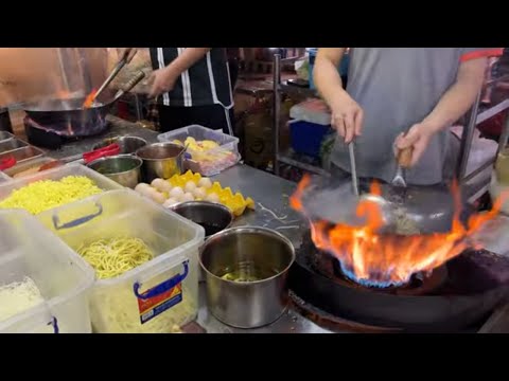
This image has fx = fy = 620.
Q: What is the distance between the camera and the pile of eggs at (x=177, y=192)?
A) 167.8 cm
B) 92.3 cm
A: A)
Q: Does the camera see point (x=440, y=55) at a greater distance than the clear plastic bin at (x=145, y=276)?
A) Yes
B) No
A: A)
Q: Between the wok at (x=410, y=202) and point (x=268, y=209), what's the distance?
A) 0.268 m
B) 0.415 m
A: B)
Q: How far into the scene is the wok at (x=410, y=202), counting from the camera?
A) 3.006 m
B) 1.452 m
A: B)
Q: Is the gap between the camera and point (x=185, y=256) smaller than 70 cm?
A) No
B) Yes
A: A)
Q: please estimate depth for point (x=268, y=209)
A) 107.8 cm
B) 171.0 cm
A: B)
